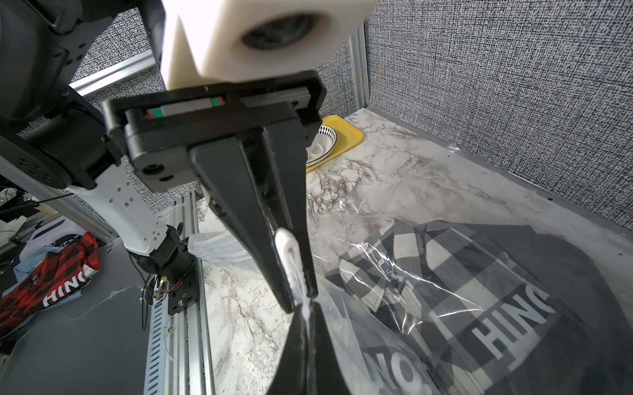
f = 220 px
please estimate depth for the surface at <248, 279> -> ~51.2 centimetres
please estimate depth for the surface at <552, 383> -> ~28.4 centimetres
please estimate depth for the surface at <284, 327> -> ~41.9 centimetres
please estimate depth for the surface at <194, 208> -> ~75.5 centimetres
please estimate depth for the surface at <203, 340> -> ~44.8 centimetres
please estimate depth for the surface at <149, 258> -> ~46.6 centimetres
